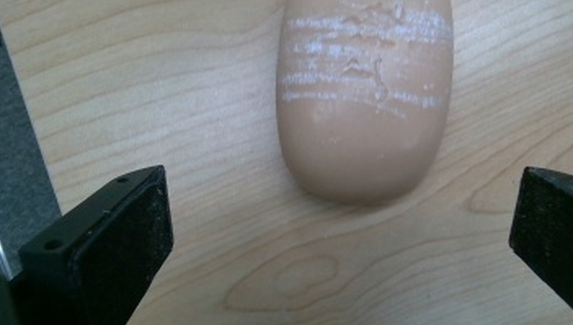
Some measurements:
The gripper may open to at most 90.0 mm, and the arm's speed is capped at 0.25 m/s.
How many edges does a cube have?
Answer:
A cube has twelve edges.
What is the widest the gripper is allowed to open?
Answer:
90.0 mm
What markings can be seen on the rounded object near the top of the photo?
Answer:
It has whitish, scratchy streaks running across it and a few small dents.
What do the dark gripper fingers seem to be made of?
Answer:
Black plastic or rubber
Now determine: the wooden table at (204, 100) or the rounded peach-coloured soap bar at (366, 84), which is farther from the camera? Reply in plain English.
Answer:
Looks like the wooden table.
The point at (374, 38): more than 20 cm from the lens or not?
Answer:
no
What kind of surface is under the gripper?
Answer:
It is a pale surface with a wood grain look.
Estimate depth: the point at (250, 245). Reply in plain English.
Answer:
It's roughly 13.3 cm from the lens.
